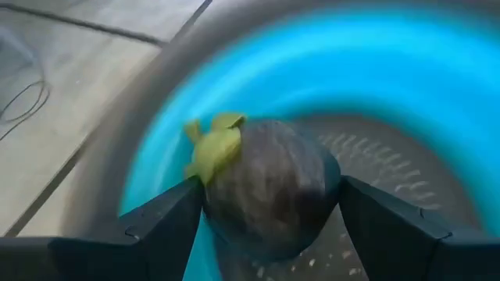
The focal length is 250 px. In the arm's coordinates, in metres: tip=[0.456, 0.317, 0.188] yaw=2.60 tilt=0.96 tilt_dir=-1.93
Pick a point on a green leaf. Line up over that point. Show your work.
Green leaf: at (216, 152)
Going straight down, the gripper lands at: (275, 187)
Offset right in the image: about -0.018 m
Offset up in the image: about 0.007 m
Image right, in the arm's axes = (cos(yaw), sin(yaw)) = (cos(2.60), sin(2.60)) = (-0.857, 0.516)
Image up, in the arm's axes = (-sin(yaw), cos(yaw)) = (-0.516, -0.857)
Move = offset right * image right + offset up * image up = -0.018 * (-0.857, 0.516) + 0.007 * (-0.516, -0.857) = (0.012, -0.015) m
Target = tip + move = (0.456, 0.317) + (0.012, -0.015) = (0.468, 0.302) m
Distance to move = sqrt(0.012^2 + (-0.015)^2) = 0.019 m
Lined up before the move (within 0.02 m)? 0.019 < 0.02, so yes
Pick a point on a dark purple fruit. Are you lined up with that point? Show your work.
Dark purple fruit: at (266, 208)
Going straight down, the gripper lands at: (275, 187)
Offset right in the image: about -0.001 m
Offset up in the image: about -0.014 m
Image right, in the arm's axes = (cos(yaw), sin(yaw)) = (cos(2.60), sin(2.60)) = (-0.857, 0.516)
Image up, in the arm's axes = (-sin(yaw), cos(yaw)) = (-0.516, -0.857)
Move = offset right * image right + offset up * image up = -0.001 * (-0.857, 0.516) + (-0.014) * (-0.516, -0.857) = (0.008, 0.011) m
Target = tip + move = (0.456, 0.317) + (0.008, 0.011) = (0.464, 0.328) m
Distance to move = sqrt(0.008^2 + 0.011^2) = 0.014 m
Lined up (within 0.02 m)? 0.014 < 0.02, so yes
